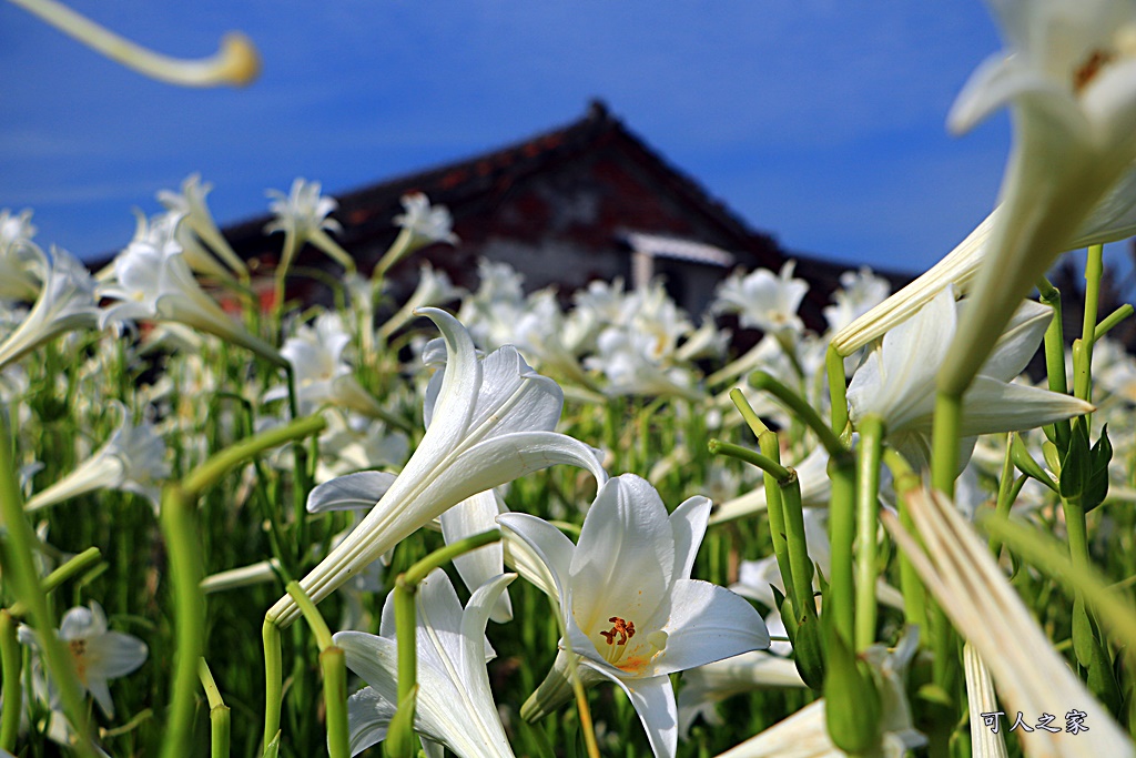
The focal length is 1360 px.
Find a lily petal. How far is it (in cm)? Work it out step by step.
Position in the image: (706, 627)
Endpoints: (645, 669), (757, 612)
Size in pixels = √((757 - 645)² + (669 - 612)²) = 126 px
Actual size ≈ 4.9 cm
Depth = focal length · actual size / size in pixels = 1360 · 4.9 / 126 = 52.9 cm
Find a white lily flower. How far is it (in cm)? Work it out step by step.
Position in the image: (457, 455)
Endpoints: (280, 622), (541, 376)
Size in pixels = √((541 - 280)² + (622 - 376)²) = 359 px
Actual size ≈ 14.8 cm
Depth = focal length · actual size / size in pixels = 1360 · 14.8 / 359 = 56.1 cm
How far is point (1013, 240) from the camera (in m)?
0.378
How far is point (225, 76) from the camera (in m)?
0.365
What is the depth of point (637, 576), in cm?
54.7
